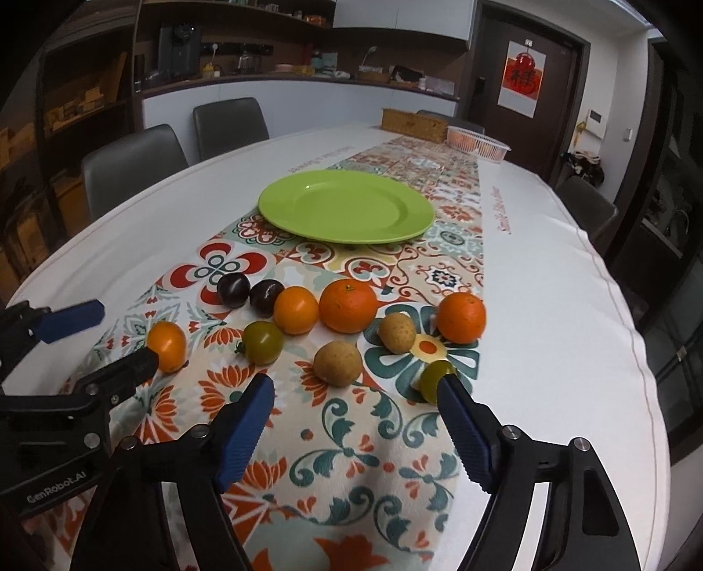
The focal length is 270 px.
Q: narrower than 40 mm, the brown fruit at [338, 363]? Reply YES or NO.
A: YES
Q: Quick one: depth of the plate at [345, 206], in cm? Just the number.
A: 33.3
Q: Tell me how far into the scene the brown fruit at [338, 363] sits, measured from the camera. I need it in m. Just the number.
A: 0.150
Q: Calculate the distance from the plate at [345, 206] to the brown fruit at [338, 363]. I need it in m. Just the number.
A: 0.242
